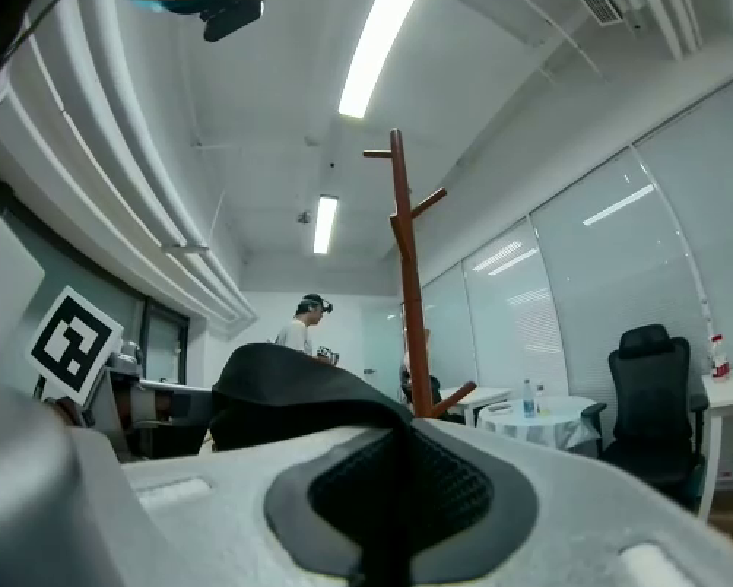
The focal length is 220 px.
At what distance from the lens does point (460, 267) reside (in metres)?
2.722

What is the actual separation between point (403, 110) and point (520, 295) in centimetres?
215.4

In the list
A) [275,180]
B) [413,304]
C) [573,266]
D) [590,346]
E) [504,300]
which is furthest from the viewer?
[275,180]

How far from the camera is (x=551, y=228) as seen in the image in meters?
1.505

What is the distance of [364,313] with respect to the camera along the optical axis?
4.343 m

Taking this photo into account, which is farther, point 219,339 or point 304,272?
point 304,272

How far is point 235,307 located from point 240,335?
75.6cm

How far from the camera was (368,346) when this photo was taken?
4139 millimetres

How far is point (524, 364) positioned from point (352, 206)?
119.13 inches

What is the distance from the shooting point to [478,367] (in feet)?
7.314

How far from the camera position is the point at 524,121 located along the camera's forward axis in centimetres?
168.9

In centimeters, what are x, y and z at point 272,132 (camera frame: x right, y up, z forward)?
(-99.6, 163.1, 196.4)

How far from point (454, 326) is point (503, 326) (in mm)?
812

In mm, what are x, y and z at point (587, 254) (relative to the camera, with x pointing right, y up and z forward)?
(1662, 340, 1181)

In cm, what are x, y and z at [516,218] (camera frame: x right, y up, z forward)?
(147.6, 79.4, 186.7)

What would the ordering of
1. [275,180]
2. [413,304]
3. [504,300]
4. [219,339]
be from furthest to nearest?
[219,339]
[275,180]
[504,300]
[413,304]

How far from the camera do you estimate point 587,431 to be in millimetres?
660

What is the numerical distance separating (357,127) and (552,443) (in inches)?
117.40

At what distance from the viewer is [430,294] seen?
341.6 centimetres

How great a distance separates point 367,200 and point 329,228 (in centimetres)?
79.2

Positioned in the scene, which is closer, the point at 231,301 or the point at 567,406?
the point at 567,406

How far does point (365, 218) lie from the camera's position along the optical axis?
11.548ft

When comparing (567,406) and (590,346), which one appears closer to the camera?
(567,406)
